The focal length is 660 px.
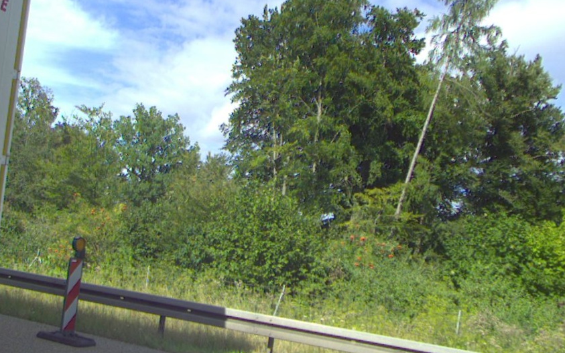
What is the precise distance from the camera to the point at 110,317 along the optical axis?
11.3 meters

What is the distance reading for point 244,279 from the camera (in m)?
18.0

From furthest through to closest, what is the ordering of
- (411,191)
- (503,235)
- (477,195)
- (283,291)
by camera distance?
(477,195) > (411,191) > (503,235) > (283,291)

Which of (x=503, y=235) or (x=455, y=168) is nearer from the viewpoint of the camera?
(x=503, y=235)

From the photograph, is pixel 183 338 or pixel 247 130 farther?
pixel 247 130

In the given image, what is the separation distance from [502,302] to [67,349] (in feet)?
37.7

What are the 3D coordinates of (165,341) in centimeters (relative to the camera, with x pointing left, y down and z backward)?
(184, 250, -1013)

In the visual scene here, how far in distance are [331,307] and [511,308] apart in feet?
15.8

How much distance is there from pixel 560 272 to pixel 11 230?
51.6ft

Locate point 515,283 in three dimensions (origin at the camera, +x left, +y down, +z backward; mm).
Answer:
(-5912, 2693, -17885)

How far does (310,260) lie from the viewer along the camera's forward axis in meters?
19.0

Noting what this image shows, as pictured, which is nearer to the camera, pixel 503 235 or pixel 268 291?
pixel 268 291

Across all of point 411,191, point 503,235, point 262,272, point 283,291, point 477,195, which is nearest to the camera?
point 283,291

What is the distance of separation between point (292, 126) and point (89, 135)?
14.9 m

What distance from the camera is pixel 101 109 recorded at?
47.8 metres

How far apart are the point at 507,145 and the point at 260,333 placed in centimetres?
5595

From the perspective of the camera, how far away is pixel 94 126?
47.7 m

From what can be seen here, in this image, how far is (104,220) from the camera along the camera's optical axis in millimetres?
24743

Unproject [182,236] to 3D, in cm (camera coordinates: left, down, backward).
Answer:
(329, 186, -2132)

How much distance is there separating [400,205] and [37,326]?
43.8 meters

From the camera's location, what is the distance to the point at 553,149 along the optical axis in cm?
6394

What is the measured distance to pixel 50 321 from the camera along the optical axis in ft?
35.1

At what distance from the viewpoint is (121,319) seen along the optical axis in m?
10.9
